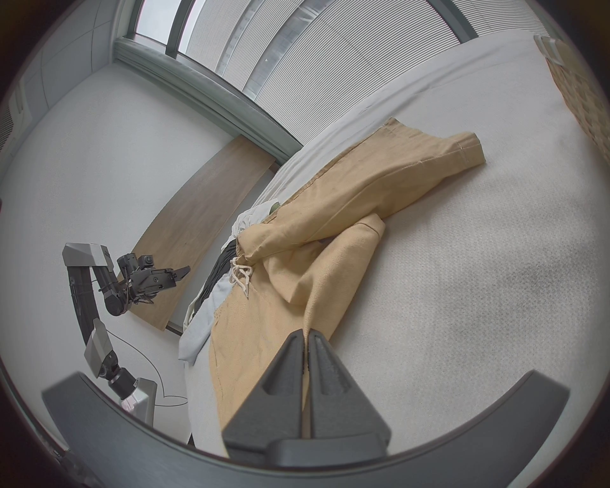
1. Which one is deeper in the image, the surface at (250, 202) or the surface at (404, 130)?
the surface at (250, 202)
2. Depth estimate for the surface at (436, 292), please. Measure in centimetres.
7.5 cm
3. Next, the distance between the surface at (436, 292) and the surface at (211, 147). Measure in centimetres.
152.0 cm
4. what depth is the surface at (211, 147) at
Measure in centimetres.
108.1 cm
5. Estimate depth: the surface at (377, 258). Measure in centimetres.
12.4 cm
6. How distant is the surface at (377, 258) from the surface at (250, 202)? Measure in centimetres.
119.4 cm
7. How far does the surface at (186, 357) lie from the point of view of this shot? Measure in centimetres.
32.7 cm
